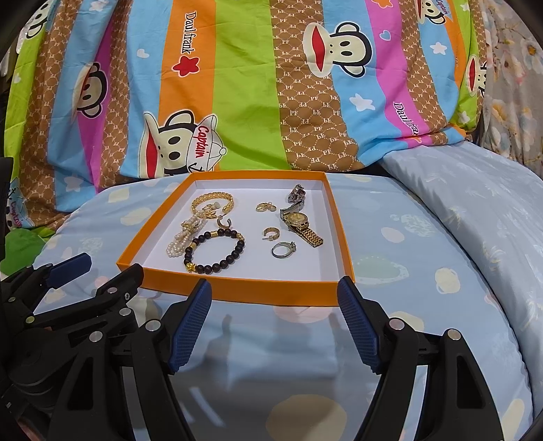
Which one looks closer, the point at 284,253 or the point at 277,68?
the point at 284,253

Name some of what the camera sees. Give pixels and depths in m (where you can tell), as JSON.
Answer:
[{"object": "striped cartoon-monkey blanket", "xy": [238, 80], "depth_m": 0.422}, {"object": "silver ring", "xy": [283, 250]}, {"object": "dark bead bracelet", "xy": [214, 250]}, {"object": "gold chain bracelet", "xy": [213, 200]}, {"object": "light blue pillow", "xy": [494, 225]}, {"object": "orange box lid", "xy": [238, 289], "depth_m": 0.155}]

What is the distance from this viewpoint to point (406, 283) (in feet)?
0.556

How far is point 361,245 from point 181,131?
0.427 meters

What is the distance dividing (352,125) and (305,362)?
0.454 m

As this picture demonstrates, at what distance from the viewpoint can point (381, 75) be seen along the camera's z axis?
1.450 ft

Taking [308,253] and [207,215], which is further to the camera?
[207,215]

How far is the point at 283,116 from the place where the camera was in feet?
1.414

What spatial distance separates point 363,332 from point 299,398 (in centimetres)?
7.8

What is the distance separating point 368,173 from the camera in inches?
15.86

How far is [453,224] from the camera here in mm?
209

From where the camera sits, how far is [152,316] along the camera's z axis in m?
0.151

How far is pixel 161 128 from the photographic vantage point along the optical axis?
40.5 centimetres

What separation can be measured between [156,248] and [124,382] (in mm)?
154

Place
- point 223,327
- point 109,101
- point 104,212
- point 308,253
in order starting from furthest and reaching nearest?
point 109,101 → point 104,212 → point 308,253 → point 223,327

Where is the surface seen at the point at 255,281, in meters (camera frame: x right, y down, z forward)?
(-0.011, 0.042, 0.147)

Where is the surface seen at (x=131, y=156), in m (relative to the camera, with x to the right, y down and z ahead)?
(-0.343, -0.160, 0.436)

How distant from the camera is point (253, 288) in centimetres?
15.2
